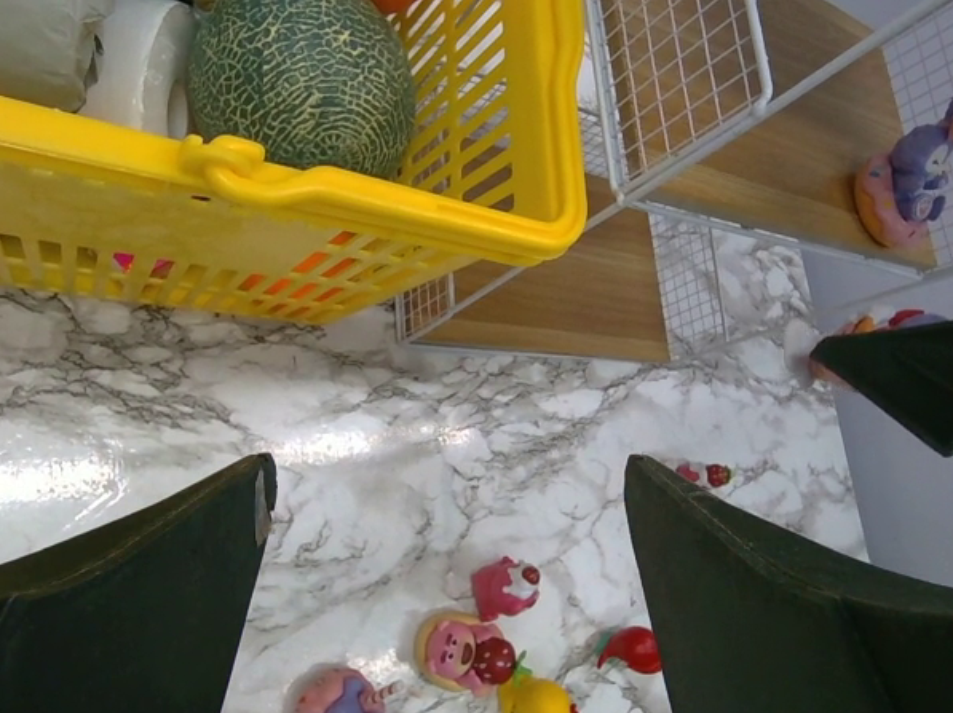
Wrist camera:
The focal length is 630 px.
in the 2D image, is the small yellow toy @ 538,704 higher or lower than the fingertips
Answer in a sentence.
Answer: The small yellow toy @ 538,704 is lower in the 2D image.
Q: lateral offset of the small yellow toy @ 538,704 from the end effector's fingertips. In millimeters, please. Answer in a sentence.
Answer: The horizontal offset in the image from the tool tip to the small yellow toy @ 538,704 is 52 millimeters to the right.
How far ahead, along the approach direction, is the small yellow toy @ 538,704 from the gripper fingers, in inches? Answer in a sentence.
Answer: Looking down the gripper's axis, the fingertips are behind the small yellow toy @ 538,704 by 1.1 inches.
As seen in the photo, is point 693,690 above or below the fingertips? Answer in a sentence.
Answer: Point 693,690 appears below the fingertips in the photo.
